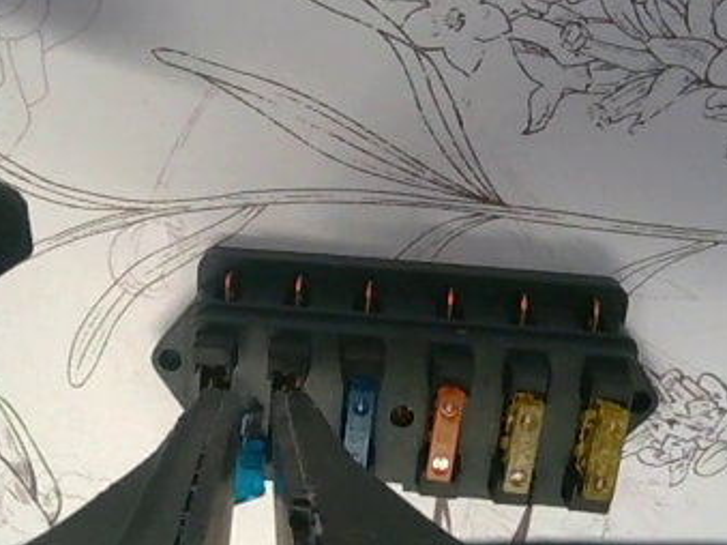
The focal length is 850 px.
Comparing the surface at 462,352 with the surface at 683,346, the object at greater depth is the surface at 683,346.
The real-world distance between the surface at 327,76 and the surface at 104,230 is approximately 2.5 inches.
From the lens, the surface at 219,194 is about 7.5 inches away.
